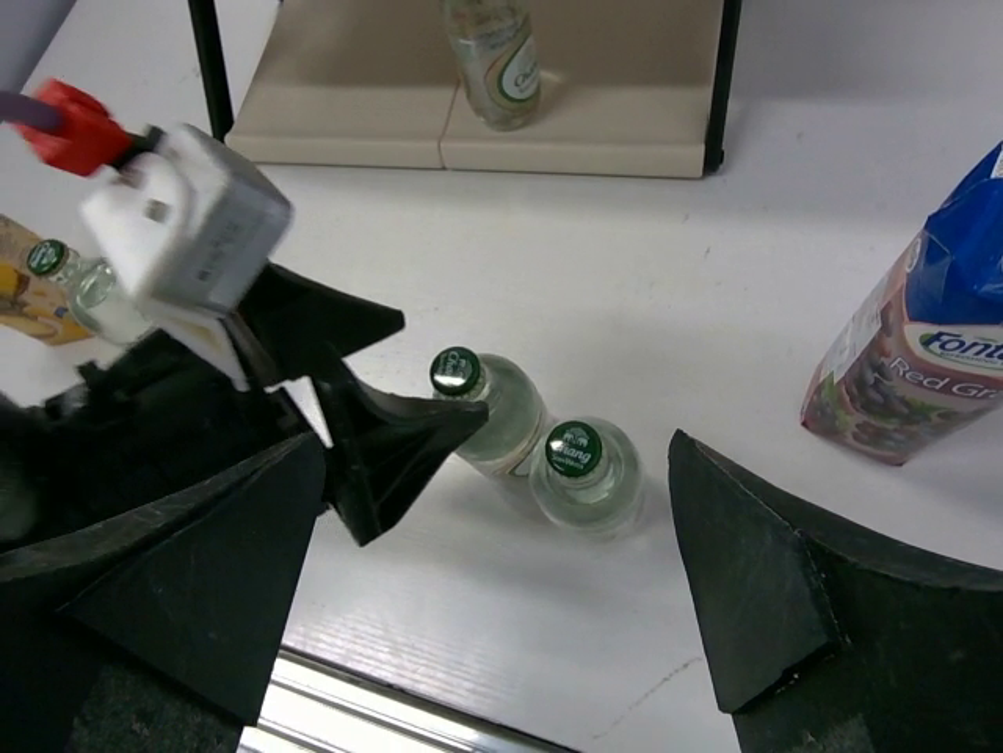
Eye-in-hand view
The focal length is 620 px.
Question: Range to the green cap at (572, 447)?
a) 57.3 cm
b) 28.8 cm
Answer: b) 28.8 cm

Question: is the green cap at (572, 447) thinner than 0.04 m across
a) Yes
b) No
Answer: a) Yes

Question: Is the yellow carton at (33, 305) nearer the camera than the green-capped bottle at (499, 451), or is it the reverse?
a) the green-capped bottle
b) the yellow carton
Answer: a) the green-capped bottle

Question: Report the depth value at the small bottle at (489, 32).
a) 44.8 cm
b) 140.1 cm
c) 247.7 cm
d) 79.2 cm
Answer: a) 44.8 cm

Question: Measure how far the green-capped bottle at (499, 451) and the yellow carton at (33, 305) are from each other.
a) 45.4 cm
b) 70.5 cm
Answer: a) 45.4 cm

